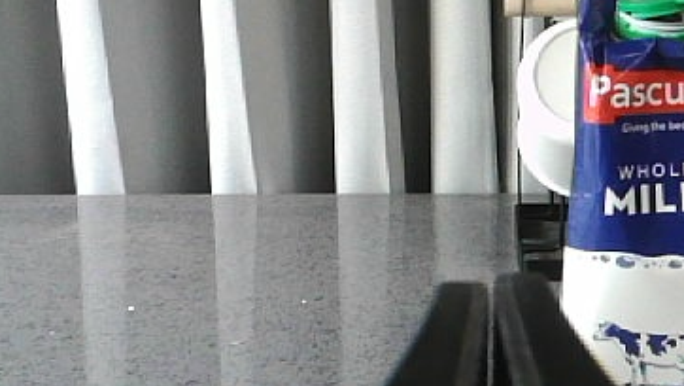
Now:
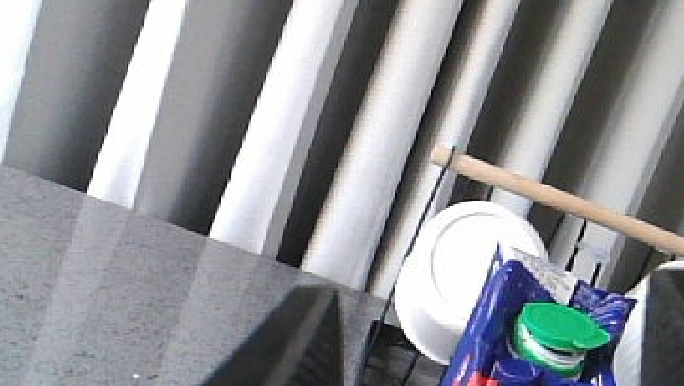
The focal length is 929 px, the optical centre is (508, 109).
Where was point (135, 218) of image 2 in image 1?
[263, 200]
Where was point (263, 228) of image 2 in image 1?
[382, 165]
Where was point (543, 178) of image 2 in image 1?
hidden
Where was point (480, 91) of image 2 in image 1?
out of view
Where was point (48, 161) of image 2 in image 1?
[165, 177]
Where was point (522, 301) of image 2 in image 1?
out of view
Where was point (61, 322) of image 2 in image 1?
[219, 284]
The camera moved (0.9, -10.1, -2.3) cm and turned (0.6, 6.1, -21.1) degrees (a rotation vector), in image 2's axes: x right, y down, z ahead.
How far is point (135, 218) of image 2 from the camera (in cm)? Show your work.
In image 1: (263, 200)
Lens distortion: small
With the camera's turn undone = (263, 200) rotated by (-0.6, -6.1, 21.1) degrees = (137, 97)
Parallax in y = 97 - 218 = -121 px
Pixels from centre = 97 - 109 = -12 px
Depth = (focal length × move down - pixels from centre × move ahead) / parallax = (929 × (-10.1) - (-12) × (-2.3)) / (-121) = (-9382.9 - 27.6) / (-121) = -9410.5 / (-121) = 77.8 cm
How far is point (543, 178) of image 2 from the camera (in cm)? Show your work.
In image 1: hidden, so can't triangulate
Depth by eye ≈ 83.2 cm
